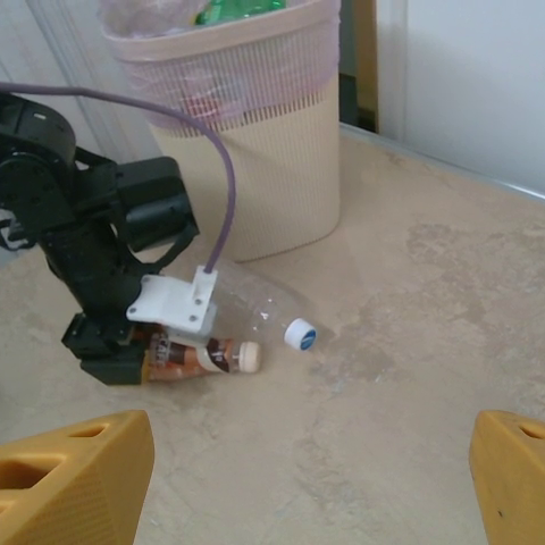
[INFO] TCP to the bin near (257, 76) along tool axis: 40.6 cm
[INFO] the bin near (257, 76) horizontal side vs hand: Left
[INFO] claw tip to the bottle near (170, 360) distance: 39.6 cm
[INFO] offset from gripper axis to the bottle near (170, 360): 14.6 cm left, then 21.7 cm down
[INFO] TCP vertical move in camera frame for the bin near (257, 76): Up
